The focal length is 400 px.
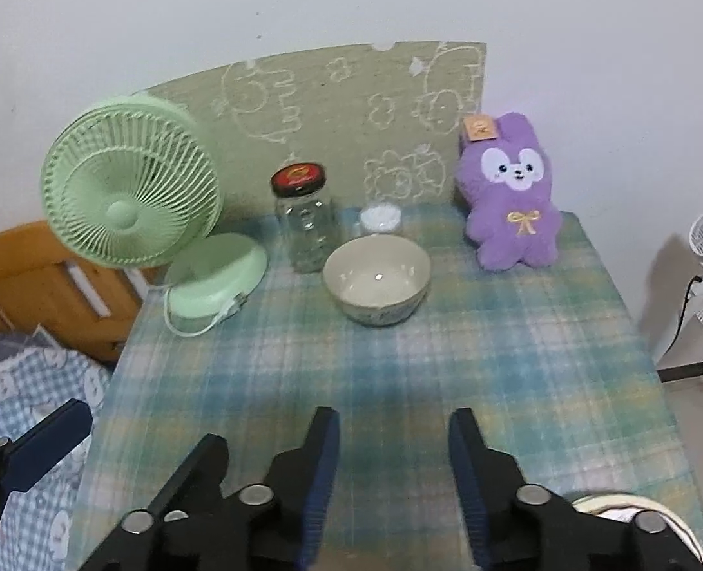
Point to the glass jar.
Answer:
(305, 226)

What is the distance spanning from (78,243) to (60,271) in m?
0.471

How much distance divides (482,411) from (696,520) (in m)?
0.273

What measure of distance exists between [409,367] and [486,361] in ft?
0.283

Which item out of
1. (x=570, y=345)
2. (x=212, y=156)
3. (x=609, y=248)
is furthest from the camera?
(x=609, y=248)

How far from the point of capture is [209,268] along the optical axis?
21.97 inches

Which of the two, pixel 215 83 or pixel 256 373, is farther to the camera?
pixel 215 83

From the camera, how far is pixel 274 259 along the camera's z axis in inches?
23.36

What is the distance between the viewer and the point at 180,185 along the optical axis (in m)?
0.361

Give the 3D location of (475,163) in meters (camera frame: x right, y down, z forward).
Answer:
(0.160, -0.166, 0.493)

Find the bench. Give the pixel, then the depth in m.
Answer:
(524, 329), 0.440 m

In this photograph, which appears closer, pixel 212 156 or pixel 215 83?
pixel 212 156

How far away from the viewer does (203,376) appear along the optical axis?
45.3 centimetres

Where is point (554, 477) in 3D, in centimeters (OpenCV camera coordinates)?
(19.0, 18.1, 30.7)

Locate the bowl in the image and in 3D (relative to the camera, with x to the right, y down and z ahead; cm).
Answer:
(377, 278), at (3.1, -0.9, 48.6)

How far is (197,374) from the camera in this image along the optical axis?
1.495ft

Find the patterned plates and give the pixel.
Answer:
(679, 529)

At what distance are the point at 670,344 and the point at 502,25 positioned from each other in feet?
2.200

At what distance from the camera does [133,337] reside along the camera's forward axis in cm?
51.6

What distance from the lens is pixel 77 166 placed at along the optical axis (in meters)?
0.307

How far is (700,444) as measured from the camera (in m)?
0.843
